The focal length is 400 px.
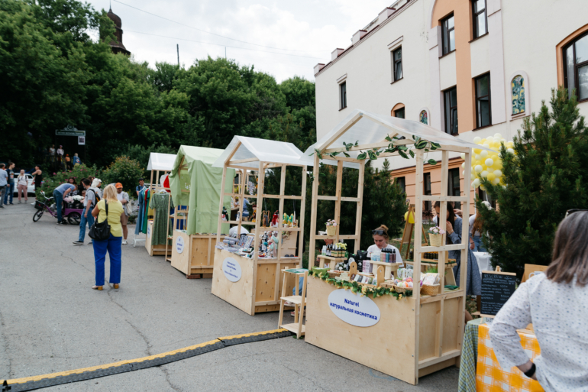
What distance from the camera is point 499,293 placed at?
4.00 meters

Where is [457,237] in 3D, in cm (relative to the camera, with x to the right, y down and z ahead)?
(234, 59, 577)

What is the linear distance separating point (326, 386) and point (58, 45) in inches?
1221

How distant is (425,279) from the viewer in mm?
4480

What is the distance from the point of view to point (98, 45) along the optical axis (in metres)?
30.5

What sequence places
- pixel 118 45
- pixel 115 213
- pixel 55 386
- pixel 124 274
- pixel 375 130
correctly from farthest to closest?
pixel 118 45 > pixel 124 274 > pixel 115 213 > pixel 375 130 > pixel 55 386

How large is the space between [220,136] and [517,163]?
30.7 meters

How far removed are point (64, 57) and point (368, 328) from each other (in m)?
28.0

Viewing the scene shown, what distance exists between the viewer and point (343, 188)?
24.6 ft

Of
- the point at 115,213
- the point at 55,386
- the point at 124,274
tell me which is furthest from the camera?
the point at 124,274

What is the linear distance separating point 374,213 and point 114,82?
29.1 m

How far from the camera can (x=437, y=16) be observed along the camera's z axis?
1404 cm

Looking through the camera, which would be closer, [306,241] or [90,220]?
[306,241]

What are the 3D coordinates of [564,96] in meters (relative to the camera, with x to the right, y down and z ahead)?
(3.23, -1.19, 4.81)

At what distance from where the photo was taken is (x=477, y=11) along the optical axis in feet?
42.0

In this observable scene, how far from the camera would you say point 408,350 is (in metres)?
4.15

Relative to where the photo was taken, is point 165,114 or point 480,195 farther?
point 165,114

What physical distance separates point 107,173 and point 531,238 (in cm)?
1957

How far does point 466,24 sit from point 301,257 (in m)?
10.4

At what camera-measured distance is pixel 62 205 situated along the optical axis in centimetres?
1497

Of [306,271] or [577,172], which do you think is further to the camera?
[306,271]

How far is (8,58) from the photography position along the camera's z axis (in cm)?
2214

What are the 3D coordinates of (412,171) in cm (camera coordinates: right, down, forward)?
(457, -94, 1549)
